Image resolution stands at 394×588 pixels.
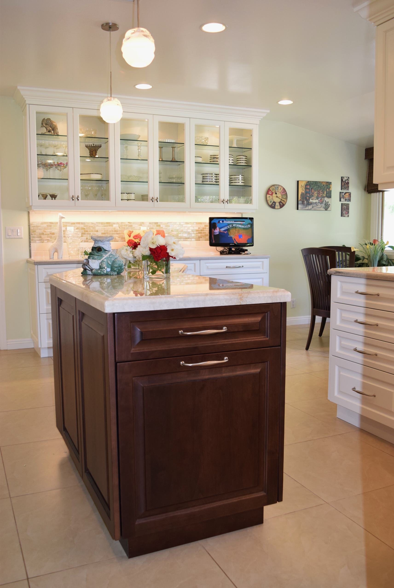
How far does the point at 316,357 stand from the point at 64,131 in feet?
10.5

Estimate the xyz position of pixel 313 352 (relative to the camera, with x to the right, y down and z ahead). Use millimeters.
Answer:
(1117, 566, 4586)

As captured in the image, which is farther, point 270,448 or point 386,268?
point 386,268

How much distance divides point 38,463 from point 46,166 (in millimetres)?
3053

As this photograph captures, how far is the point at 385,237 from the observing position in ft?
20.4

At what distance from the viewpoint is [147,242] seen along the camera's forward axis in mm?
2127

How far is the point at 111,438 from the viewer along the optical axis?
1515 millimetres

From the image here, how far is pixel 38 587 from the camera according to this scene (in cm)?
152

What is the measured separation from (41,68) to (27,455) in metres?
3.03

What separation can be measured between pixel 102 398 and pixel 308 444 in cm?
143

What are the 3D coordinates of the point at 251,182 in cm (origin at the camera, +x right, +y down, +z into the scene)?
(61, -126, 534)

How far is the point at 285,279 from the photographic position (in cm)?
592

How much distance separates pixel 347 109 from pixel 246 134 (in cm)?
109

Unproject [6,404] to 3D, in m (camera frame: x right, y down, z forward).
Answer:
(-1.30, 0.75, 3.24)

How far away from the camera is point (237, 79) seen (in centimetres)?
418

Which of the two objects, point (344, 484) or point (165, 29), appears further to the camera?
point (165, 29)

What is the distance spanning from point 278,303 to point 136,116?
3677 millimetres

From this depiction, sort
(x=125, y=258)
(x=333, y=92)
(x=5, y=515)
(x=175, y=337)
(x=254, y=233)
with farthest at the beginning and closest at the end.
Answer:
(x=254, y=233)
(x=333, y=92)
(x=125, y=258)
(x=5, y=515)
(x=175, y=337)

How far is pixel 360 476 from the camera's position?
2232 millimetres

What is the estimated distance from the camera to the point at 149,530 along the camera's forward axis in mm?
1604

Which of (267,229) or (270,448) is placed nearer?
(270,448)

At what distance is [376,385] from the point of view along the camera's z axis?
2.62 m

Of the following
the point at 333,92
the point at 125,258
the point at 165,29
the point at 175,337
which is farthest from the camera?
the point at 333,92
